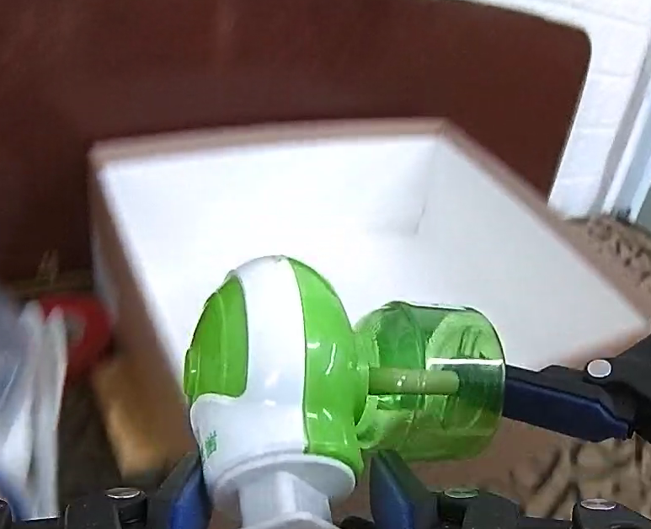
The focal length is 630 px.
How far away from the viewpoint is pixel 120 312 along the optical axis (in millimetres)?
369

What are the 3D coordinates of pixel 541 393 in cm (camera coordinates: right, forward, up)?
(6.0, 16.5, -3.5)

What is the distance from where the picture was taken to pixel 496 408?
0.16 meters

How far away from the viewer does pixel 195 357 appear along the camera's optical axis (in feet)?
0.45

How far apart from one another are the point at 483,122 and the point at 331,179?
17.7cm

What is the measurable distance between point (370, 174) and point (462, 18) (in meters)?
0.16

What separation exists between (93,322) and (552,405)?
0.33 m

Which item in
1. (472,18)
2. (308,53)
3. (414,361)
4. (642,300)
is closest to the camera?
(414,361)

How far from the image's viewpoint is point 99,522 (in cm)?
8.9

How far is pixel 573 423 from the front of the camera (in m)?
0.16

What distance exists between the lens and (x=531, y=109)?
61.1cm

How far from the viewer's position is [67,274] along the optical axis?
0.45 metres

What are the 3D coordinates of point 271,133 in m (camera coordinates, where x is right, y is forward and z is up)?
(-0.039, 0.461, 0.098)

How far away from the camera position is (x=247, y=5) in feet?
1.35

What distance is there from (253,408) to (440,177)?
0.46m

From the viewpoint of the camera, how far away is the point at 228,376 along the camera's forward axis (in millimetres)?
127

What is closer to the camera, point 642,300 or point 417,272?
point 642,300

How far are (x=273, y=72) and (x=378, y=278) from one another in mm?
196

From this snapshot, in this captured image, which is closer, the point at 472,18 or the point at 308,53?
the point at 308,53

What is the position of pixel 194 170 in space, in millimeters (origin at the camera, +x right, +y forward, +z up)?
(-94, 444, 68)

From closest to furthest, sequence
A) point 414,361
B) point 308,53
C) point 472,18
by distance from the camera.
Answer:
point 414,361, point 308,53, point 472,18

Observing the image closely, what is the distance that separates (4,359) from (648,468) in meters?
0.44

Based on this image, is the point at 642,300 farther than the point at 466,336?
Yes
